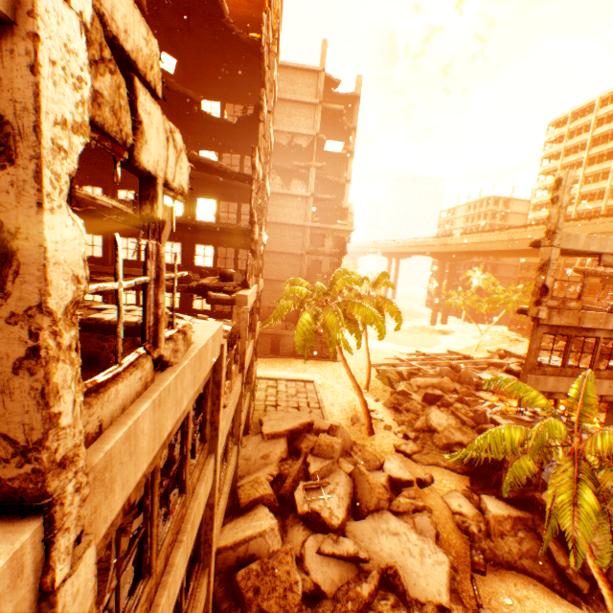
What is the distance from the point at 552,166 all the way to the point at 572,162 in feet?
13.5

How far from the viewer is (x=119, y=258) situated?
8.55ft

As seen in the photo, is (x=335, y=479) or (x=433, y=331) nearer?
(x=335, y=479)

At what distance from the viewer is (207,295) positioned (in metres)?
12.1

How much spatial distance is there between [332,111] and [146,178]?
1430 inches

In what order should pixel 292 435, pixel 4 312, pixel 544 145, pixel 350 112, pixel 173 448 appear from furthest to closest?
pixel 544 145, pixel 350 112, pixel 292 435, pixel 173 448, pixel 4 312

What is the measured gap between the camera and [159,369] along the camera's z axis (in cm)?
353

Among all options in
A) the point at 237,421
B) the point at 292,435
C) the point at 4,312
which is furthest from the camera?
the point at 292,435

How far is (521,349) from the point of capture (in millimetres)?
37594

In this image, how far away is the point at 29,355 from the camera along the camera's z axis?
146 cm

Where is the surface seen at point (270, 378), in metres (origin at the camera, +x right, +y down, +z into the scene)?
(-3.26, 6.56, 27.81)

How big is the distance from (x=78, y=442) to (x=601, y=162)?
79.7 meters

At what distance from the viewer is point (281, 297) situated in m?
19.9

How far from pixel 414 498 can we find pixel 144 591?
1447cm

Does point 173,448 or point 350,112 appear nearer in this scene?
point 173,448

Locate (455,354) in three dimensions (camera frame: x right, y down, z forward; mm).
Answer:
(21503, 6983, 44250)

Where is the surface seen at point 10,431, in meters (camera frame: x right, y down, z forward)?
(-1.46, 0.62, 1.51)

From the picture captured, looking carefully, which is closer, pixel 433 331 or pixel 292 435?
pixel 292 435

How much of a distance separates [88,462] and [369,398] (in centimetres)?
2554

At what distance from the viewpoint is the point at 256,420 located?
2070 cm

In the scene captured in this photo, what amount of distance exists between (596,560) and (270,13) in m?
21.9

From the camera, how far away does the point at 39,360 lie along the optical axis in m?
1.47

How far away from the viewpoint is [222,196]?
66.4 feet
